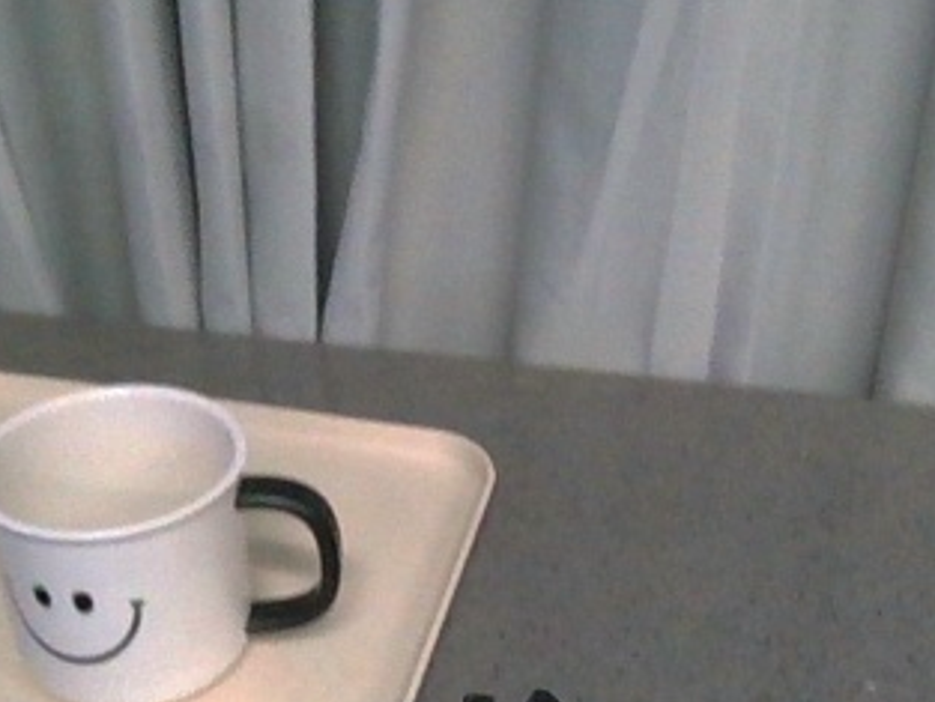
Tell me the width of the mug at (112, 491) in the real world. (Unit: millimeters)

about 106 millimeters

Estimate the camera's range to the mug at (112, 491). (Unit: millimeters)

about 466 millimeters

